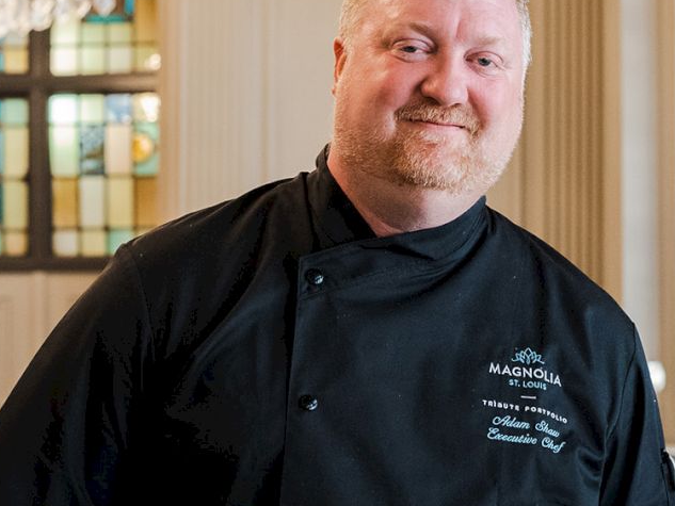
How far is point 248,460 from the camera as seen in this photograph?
150 cm

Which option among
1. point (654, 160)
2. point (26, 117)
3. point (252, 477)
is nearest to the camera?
point (252, 477)

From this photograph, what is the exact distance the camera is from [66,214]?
27.9ft

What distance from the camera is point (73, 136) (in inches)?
336

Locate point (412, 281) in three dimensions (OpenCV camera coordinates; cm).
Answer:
(8, 3, 161)

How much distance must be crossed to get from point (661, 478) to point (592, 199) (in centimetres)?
610

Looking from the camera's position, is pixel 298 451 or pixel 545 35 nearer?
pixel 298 451

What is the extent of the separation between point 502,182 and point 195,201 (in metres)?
1.56

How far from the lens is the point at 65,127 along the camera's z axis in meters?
8.54

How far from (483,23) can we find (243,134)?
20.7 feet

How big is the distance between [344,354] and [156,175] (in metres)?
6.97

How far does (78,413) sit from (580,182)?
251 inches

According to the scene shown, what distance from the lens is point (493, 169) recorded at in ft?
5.23

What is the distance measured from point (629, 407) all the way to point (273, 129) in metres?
6.26

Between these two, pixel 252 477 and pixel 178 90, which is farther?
pixel 178 90

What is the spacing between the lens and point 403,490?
5.01ft

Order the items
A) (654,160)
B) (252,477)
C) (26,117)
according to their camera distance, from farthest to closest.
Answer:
1. (26,117)
2. (654,160)
3. (252,477)

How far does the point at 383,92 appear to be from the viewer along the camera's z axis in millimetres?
1542

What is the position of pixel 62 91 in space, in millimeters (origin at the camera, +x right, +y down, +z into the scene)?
(-1536, -906, 8508)

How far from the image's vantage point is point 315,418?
4.98ft

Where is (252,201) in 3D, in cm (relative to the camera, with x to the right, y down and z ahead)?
(-9, -6, 168)

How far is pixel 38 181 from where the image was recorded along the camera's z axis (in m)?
8.48

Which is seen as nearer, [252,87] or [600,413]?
[600,413]
